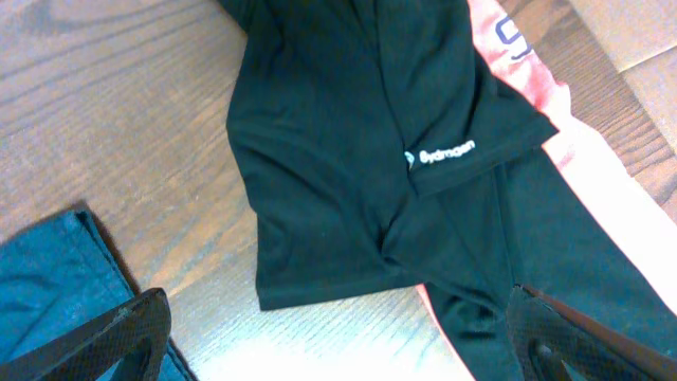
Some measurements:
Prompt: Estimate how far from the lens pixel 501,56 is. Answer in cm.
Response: 33.8

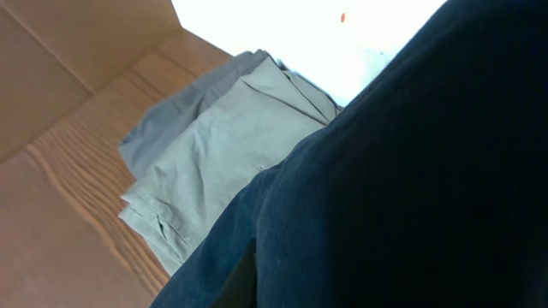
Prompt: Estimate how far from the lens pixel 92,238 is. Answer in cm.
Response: 37.4

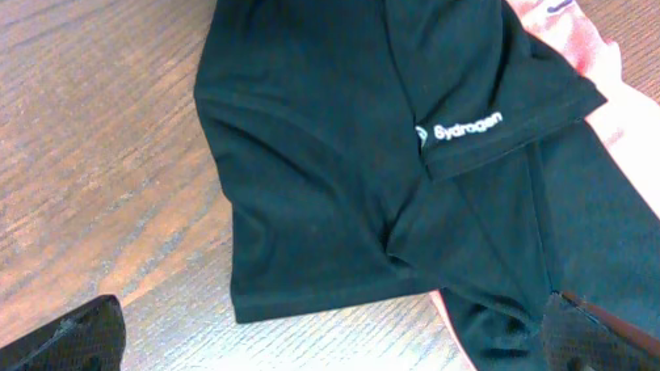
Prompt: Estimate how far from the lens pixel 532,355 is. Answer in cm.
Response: 31.2

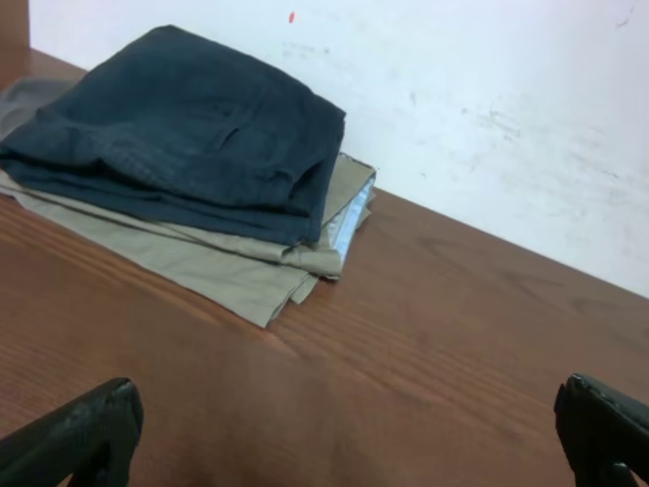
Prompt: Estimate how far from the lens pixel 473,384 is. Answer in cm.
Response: 35.5

